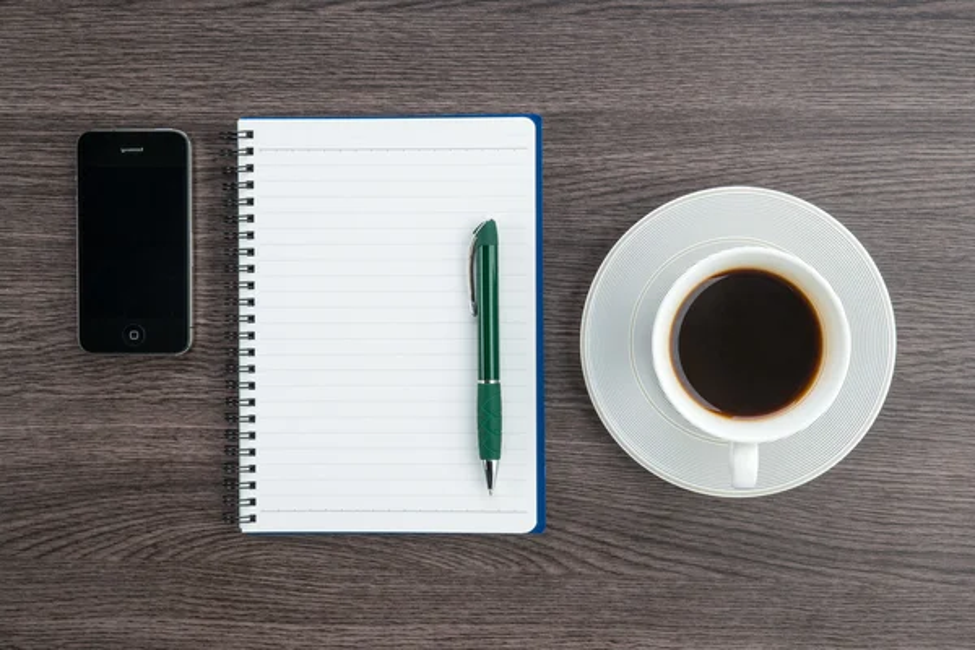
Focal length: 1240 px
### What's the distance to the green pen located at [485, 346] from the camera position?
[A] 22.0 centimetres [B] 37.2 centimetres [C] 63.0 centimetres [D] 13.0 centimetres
C

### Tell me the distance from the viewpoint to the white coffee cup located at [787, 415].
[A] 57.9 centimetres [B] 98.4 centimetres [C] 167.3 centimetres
A

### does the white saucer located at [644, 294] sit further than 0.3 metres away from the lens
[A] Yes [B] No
A

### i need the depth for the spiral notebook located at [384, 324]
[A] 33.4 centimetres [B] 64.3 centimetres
B

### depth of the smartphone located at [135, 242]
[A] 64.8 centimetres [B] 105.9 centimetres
A

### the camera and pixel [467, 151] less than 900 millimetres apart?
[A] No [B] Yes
B

